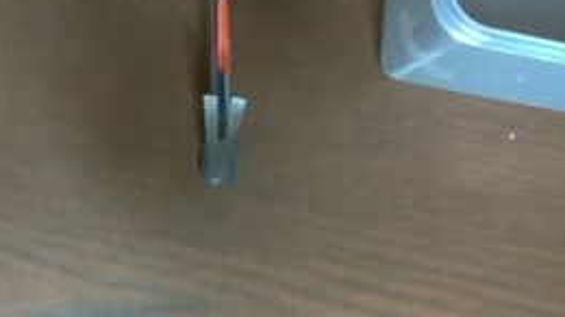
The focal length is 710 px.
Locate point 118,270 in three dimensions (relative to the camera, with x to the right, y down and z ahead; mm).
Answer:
(-75, 51, 313)

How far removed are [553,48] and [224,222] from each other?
15.3cm

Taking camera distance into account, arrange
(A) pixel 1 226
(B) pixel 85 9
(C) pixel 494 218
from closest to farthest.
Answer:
(A) pixel 1 226 < (B) pixel 85 9 < (C) pixel 494 218

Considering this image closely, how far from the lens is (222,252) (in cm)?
32.4

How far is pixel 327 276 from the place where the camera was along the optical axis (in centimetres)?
33.2

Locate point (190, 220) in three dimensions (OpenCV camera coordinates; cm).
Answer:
(-4.3, 2.9, 32.3)

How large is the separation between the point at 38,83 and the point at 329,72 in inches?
5.39

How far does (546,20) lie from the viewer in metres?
0.373

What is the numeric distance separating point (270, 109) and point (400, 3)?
0.243ft

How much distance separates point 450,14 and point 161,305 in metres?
0.172

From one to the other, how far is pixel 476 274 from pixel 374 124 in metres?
0.087

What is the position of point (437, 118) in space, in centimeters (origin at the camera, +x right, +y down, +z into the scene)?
(7.4, -1.9, 35.4)

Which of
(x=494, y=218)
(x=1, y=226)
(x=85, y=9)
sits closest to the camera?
(x=1, y=226)

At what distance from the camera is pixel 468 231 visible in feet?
1.143

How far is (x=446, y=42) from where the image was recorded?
0.266 meters

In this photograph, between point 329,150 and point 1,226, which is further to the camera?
point 329,150

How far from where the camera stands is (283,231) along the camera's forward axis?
33.1cm

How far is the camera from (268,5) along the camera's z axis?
34.6 cm

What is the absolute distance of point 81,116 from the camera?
0.321 m

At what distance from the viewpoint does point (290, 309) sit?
1.069ft

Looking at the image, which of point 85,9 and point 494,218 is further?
point 494,218

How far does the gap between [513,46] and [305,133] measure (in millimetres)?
111
